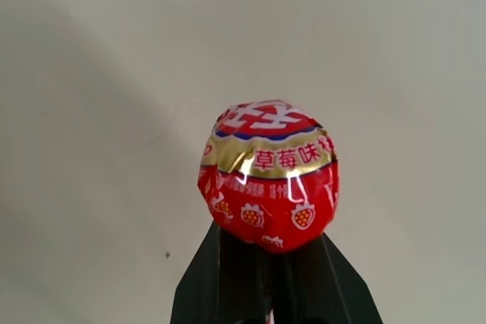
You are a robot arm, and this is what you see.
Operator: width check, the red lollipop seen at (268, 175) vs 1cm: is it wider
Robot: yes
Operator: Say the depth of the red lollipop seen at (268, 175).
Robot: approximately 65mm
